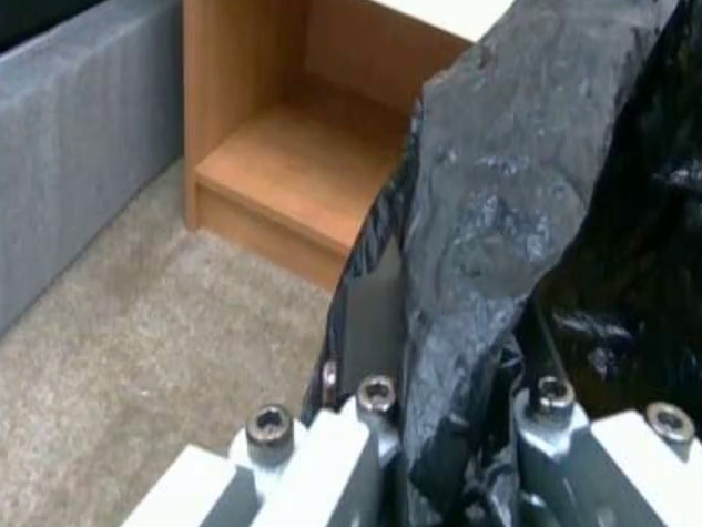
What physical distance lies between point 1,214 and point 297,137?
13.80 inches

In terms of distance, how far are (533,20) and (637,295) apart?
0.114m

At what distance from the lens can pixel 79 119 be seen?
0.561 metres

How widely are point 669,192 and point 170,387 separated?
46.5 centimetres

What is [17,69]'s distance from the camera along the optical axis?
0.499 metres

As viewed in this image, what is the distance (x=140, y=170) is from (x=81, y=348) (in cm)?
20.4

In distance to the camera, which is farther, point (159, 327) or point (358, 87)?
point (358, 87)

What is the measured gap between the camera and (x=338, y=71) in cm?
85.5

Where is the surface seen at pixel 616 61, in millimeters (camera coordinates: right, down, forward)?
(56, -32, 111)

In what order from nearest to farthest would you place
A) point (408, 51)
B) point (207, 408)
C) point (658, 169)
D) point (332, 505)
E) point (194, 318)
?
point (332, 505) < point (658, 169) < point (207, 408) < point (194, 318) < point (408, 51)

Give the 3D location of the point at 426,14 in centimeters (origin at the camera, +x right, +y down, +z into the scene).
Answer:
(6.6, -16.3, 47.2)

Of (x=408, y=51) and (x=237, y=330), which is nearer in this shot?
(x=237, y=330)

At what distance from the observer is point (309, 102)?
797 millimetres

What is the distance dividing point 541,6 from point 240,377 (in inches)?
18.92

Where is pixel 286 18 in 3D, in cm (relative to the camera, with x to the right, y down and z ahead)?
(-8.9, -25.5, 76.0)

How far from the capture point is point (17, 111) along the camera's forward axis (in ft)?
1.597

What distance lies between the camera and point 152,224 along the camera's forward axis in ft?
2.215

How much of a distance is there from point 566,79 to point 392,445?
0.218ft

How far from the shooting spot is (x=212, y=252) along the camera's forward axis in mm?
665

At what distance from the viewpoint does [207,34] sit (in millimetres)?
592

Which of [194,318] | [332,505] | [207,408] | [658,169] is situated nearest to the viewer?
[332,505]

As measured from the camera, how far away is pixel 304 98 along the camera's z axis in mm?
803

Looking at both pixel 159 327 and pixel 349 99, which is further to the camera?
pixel 349 99
